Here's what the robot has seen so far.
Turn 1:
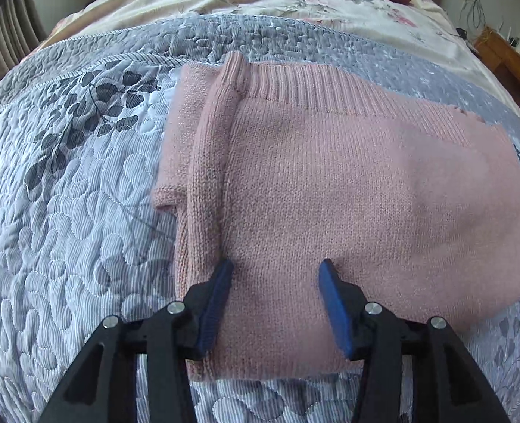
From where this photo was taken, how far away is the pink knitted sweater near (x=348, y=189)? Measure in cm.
About 13.5 cm.

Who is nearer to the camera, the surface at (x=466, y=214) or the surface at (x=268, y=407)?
The surface at (x=268, y=407).

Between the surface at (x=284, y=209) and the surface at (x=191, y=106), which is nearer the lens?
The surface at (x=284, y=209).

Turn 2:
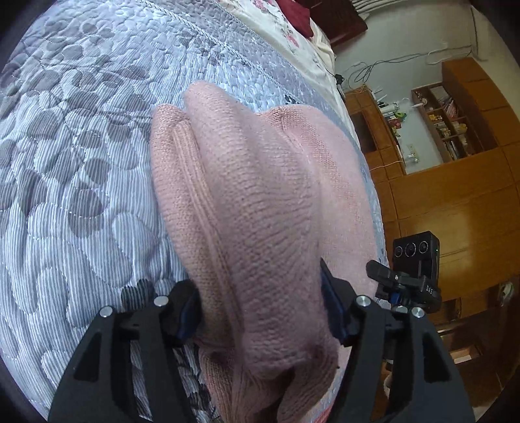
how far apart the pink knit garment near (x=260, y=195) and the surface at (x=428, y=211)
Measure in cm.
About 183.0 cm.

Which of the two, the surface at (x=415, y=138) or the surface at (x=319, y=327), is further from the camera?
The surface at (x=415, y=138).

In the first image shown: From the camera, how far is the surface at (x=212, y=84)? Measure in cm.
About 17.6 cm.

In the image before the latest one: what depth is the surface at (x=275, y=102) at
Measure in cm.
About 16.4 cm.

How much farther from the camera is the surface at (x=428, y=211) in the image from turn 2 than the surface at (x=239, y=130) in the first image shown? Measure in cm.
110.6 cm.

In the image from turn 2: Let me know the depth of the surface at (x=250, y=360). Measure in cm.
About 7.7 cm.

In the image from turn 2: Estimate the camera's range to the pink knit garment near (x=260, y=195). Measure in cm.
About 8.1 cm.

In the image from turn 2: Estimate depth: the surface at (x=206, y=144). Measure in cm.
About 8.3 cm.

